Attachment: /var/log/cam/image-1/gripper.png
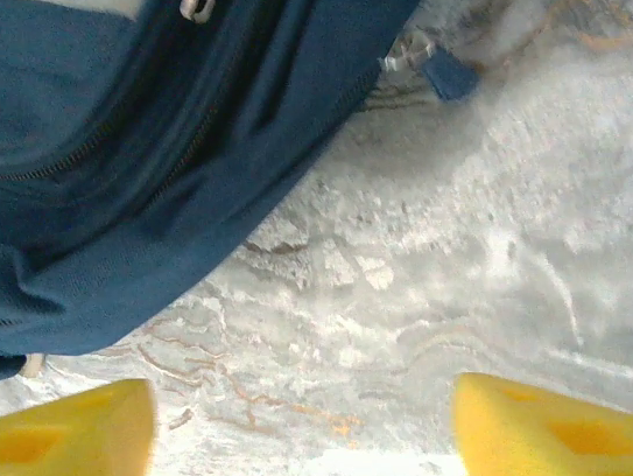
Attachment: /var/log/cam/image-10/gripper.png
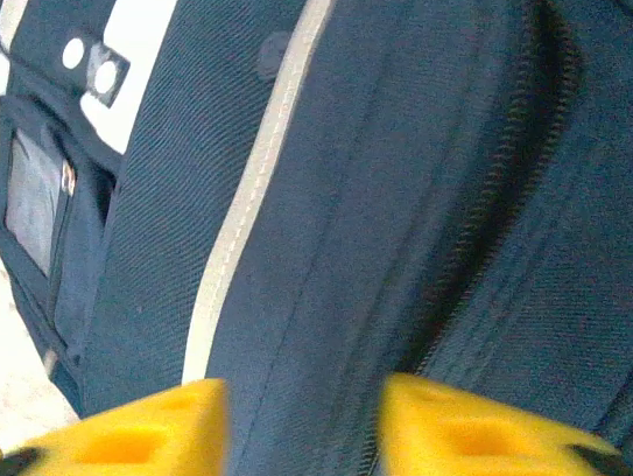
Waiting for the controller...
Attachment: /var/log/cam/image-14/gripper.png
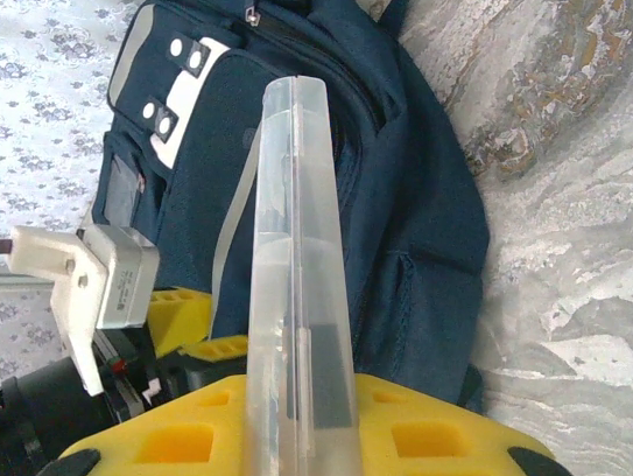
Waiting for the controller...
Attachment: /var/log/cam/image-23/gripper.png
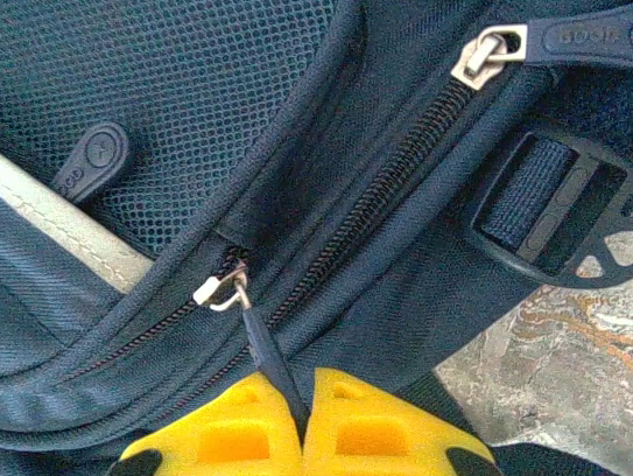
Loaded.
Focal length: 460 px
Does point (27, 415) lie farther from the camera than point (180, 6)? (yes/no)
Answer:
yes
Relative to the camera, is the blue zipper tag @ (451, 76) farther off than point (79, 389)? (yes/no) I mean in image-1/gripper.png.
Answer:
no
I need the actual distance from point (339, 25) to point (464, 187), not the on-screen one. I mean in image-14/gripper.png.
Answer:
0.121 m
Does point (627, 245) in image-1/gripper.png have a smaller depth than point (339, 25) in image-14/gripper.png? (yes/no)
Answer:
yes
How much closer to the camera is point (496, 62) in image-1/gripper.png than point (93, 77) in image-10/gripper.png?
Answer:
0.071 m
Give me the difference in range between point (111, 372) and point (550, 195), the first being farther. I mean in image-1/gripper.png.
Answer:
0.134 m
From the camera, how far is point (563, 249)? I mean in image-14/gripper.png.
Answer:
0.202 m
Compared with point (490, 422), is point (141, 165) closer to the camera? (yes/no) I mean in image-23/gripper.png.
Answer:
yes
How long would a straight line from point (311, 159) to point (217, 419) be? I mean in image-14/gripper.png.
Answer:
0.059 m
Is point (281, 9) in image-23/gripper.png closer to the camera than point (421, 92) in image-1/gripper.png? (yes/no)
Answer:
yes
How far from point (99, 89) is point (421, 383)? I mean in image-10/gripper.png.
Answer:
0.209 m
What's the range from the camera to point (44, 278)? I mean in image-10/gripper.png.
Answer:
0.284 m
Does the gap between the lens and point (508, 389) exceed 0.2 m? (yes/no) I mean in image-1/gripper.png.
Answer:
no
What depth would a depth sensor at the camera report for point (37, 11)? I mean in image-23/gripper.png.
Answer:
0.104 m
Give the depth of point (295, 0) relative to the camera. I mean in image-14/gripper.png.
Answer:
0.295 m
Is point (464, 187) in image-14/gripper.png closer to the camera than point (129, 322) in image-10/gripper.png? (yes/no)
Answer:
no
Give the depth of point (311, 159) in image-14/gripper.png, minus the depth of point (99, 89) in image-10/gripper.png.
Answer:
-0.114 m
